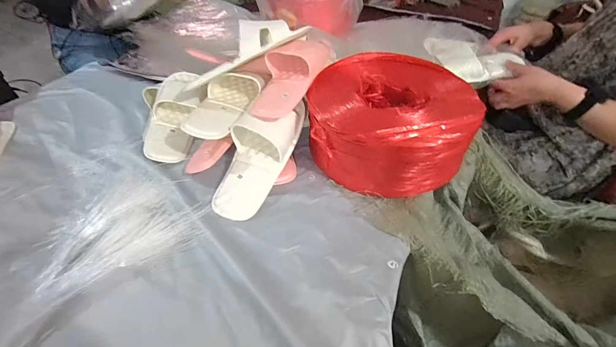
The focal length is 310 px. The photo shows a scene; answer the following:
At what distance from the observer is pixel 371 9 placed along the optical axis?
1.132 meters

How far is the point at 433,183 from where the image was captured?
0.566 metres

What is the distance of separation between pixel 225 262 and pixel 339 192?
0.215 m

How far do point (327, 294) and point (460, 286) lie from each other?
0.652 ft

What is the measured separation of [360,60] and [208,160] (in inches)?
13.36

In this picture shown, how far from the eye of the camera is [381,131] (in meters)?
0.463

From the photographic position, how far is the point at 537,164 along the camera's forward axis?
74.5 centimetres

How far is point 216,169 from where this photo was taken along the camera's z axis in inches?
22.65

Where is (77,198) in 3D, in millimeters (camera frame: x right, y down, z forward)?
(-384, 42, 519)

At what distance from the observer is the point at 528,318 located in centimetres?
46.0

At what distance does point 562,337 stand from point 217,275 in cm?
49.6

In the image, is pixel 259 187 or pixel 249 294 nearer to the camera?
pixel 249 294

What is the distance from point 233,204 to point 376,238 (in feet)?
0.763

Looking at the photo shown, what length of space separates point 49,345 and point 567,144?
0.966 metres

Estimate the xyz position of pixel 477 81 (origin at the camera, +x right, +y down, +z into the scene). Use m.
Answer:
(0.392, -0.212, 0.721)

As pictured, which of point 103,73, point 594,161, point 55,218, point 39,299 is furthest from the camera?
point 103,73

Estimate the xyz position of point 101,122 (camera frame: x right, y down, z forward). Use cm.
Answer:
(-45.0, -11.1, 68.1)

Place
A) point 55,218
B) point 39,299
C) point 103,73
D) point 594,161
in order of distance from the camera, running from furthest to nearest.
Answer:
1. point 103,73
2. point 594,161
3. point 55,218
4. point 39,299

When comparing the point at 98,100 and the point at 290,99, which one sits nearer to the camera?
the point at 290,99

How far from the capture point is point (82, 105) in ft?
2.383

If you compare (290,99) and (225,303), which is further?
(290,99)

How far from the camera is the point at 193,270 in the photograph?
0.433m

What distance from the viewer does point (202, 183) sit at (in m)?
0.551
